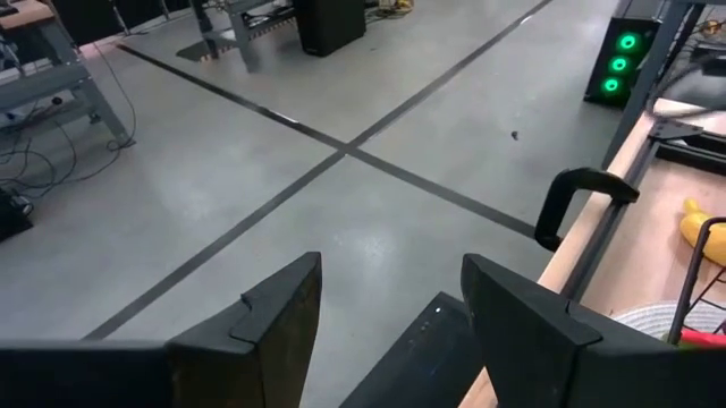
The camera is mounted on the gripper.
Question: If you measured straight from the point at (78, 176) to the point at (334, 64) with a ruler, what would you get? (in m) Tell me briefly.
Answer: I get 1.92 m.

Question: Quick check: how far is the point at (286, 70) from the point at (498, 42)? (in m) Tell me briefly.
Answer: ~1.70 m

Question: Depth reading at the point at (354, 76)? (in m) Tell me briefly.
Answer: It's roughly 2.75 m from the lens.

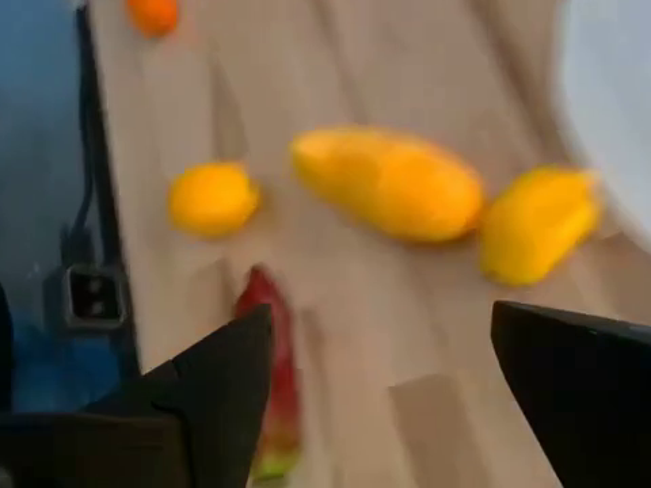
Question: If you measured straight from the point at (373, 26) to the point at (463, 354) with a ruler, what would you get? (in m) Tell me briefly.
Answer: I get 0.24 m.

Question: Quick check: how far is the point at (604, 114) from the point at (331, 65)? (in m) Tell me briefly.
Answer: ~0.18 m

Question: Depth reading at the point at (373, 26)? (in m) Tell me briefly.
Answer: It's roughly 0.32 m from the lens.

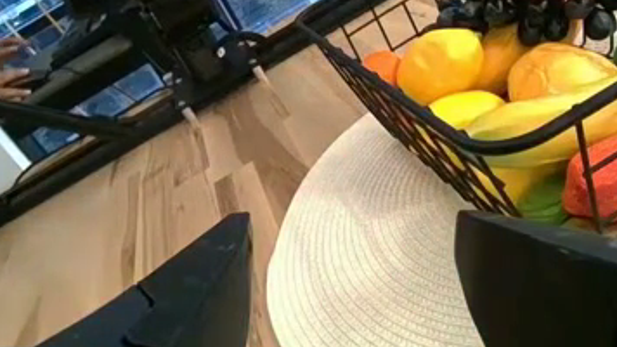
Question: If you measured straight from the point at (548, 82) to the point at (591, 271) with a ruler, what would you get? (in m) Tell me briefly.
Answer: I get 0.29 m.

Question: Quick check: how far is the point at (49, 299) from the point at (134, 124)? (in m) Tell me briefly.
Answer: ~0.31 m

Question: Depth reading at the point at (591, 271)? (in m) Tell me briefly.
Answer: It's roughly 0.07 m from the lens.

